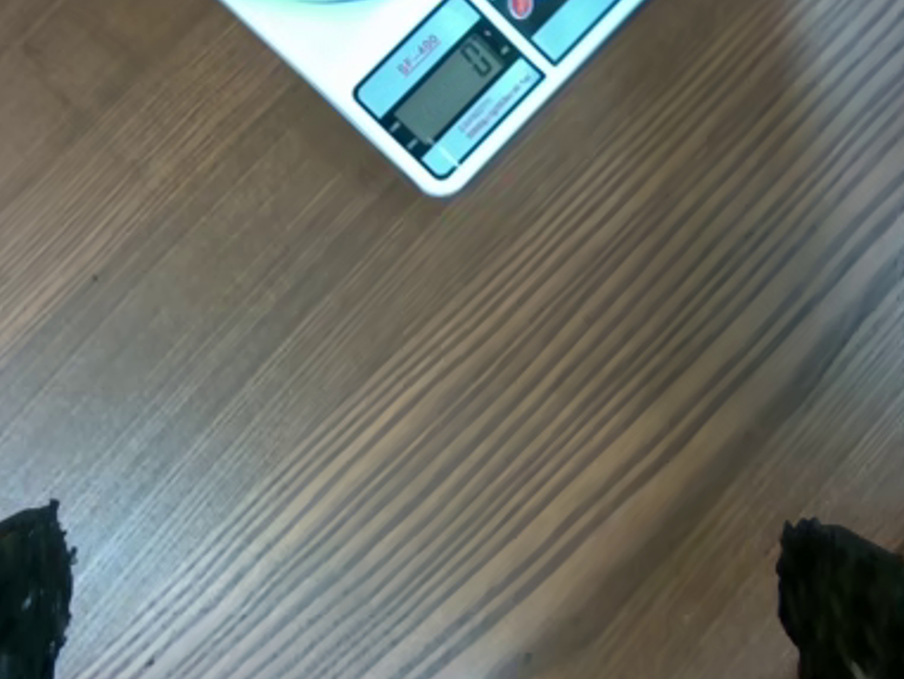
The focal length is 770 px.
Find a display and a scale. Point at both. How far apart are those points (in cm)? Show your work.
Display: pixel (470, 67), depth ≈ 33.3 cm
Scale: pixel (437, 34), depth ≈ 33.2 cm
Gap in the image plane ≈ 2.0 cm
Depth gap = 33.3 − 33.2 = 0.1 cm
Distance = √(gap in the image plane² + depth gap²) = √(2.0² + 0.1²) = 2.0 cm
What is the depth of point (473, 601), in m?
0.329
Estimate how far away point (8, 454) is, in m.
0.328
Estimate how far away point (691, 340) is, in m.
0.344
